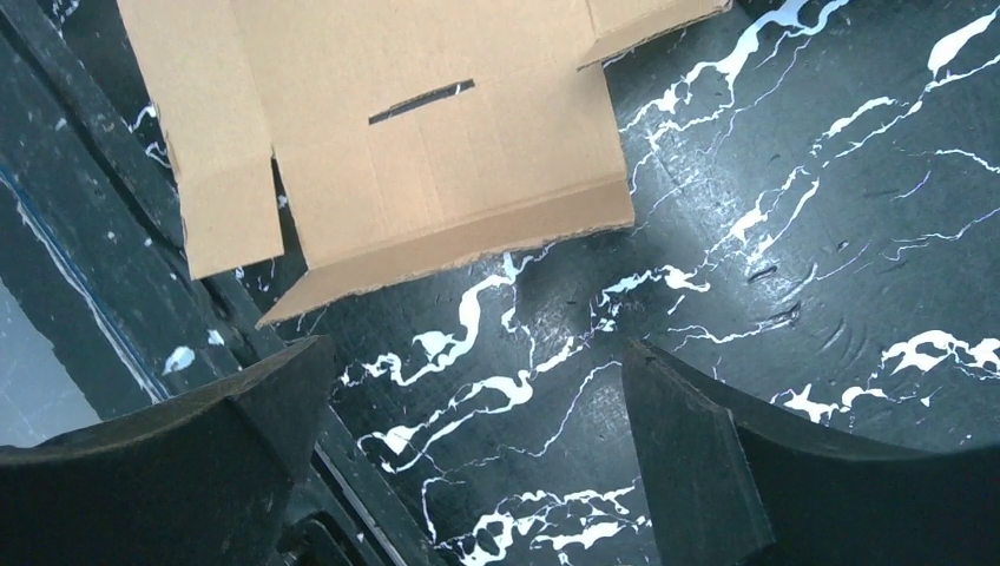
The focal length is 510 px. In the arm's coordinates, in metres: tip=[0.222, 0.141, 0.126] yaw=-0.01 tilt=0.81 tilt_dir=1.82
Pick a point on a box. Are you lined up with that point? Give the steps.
Box: pixel (421, 106)
Where the gripper would land if lowered vertically: (540, 301)
Gap right in the picture ≈ -0.060 m
Gap up in the picture ≈ 0.098 m
Picture right, in the arm's axes = (cos(yaw), sin(yaw)) = (cos(-0.01), sin(-0.01)) = (1.000, -0.010)
Picture up, in the arm's axes = (-sin(yaw), cos(yaw)) = (0.010, 1.000)
Move = gap right · picture right + gap up · picture up = -0.060 · (1.000, -0.010) + 0.098 · (0.010, 1.000) = (-0.059, 0.099) m
New position = tip + move = (0.222, 0.141) + (-0.059, 0.099) = (0.163, 0.240) m
Distance to move = √((-0.059)² + 0.099²) = 0.115 m
Lined up (within 0.02 m)? 0.115 ≥ 0.02, so no
